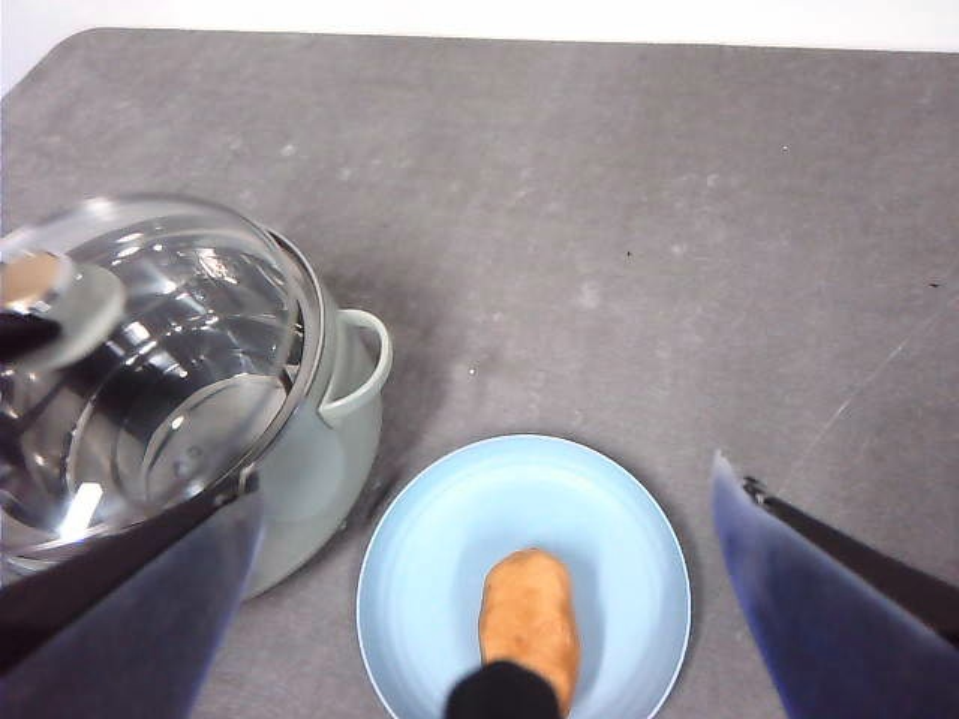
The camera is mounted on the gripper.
### Starting a slow downward pan at the top of the picture, which would a viewer see before the other: the orange-brown potato or the lid?
a: the lid b: the orange-brown potato
a

### In the camera's view, would moving the gripper a little to the right bring it sideways nearer to the lid?
a: yes b: no
b

### Suppose a fan blew on the lid from the side that faces away from the centre of the picture. Which way would it get pushed, left or right?
a: left b: right
b

